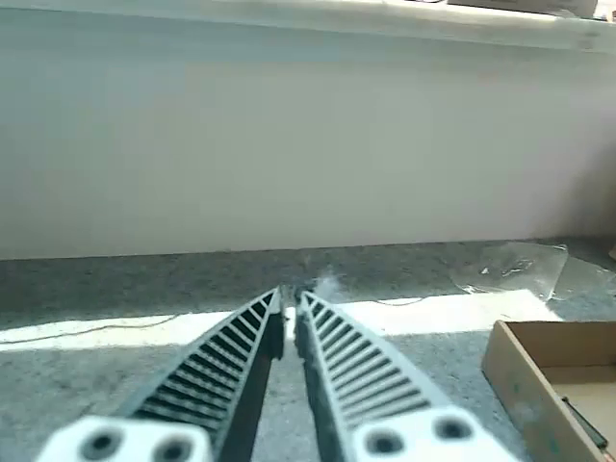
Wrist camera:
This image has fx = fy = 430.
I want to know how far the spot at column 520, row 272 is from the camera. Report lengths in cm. 49.3cm.
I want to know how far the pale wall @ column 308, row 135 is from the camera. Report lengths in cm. 46.7cm.
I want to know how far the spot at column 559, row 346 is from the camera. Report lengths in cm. 36.0cm.
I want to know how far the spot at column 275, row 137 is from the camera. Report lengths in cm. 46.0cm.
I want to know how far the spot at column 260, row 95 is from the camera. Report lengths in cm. 43.8cm.
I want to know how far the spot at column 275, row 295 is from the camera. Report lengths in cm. 11.5cm.
